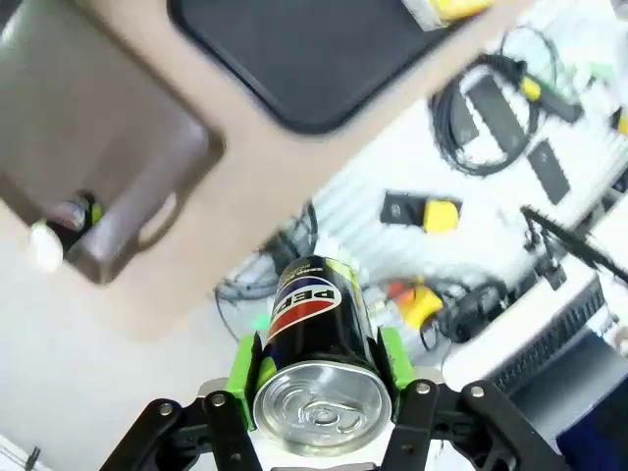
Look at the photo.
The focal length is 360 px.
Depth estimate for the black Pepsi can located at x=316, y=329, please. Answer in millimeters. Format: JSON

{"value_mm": 122}

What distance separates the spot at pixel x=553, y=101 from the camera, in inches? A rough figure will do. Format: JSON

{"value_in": 20}

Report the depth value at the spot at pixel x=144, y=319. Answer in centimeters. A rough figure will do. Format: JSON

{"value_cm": 49}

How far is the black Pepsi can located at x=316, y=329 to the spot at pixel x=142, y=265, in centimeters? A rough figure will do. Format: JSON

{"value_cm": 40}

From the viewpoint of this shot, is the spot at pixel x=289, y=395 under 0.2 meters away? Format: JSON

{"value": true}

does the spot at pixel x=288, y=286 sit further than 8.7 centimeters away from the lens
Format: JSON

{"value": true}

